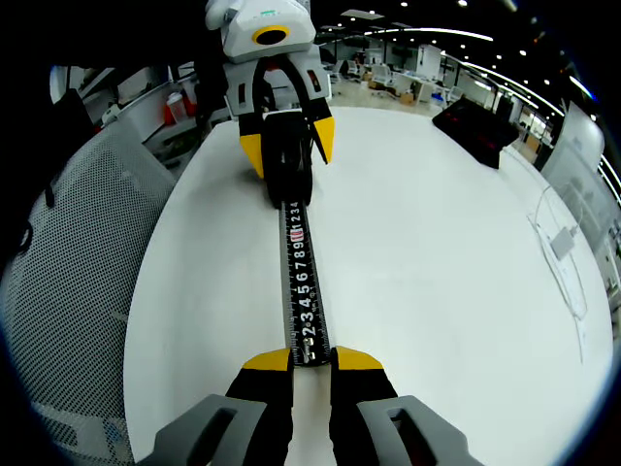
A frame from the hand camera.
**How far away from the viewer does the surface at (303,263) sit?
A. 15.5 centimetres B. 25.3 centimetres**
A. 15.5 centimetres

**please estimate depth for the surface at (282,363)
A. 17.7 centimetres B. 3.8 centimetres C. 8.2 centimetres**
C. 8.2 centimetres

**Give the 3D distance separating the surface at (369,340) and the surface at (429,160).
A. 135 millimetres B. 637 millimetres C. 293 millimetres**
C. 293 millimetres

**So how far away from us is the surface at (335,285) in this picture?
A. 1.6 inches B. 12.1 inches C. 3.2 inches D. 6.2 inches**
D. 6.2 inches

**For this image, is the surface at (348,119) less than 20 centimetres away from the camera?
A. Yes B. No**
B. No

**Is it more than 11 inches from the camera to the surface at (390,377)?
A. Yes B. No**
B. No

